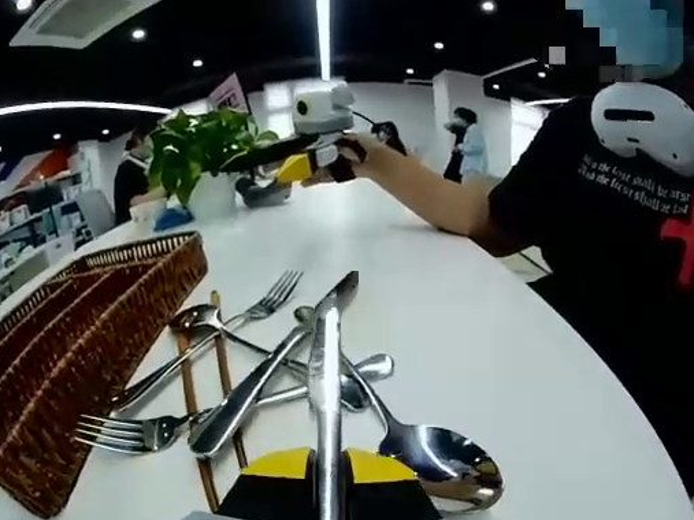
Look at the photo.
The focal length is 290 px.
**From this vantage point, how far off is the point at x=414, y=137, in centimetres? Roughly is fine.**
Roughly 453 cm.

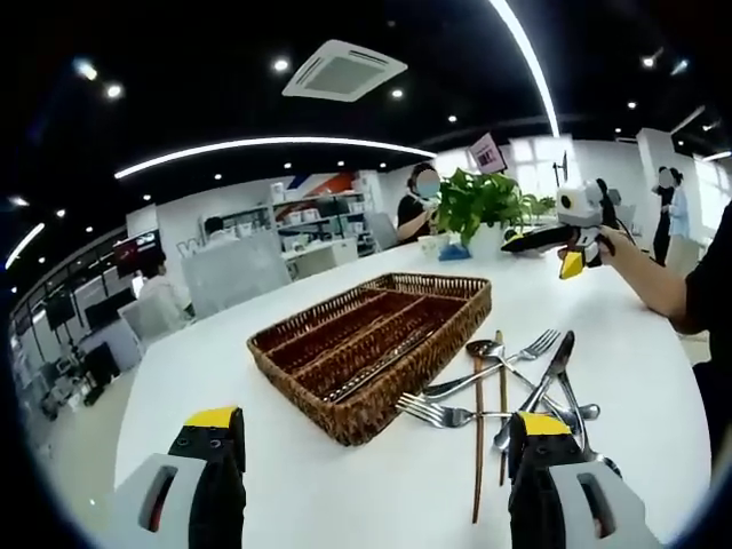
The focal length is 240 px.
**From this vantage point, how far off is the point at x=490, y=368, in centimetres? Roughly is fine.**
Roughly 24 cm.

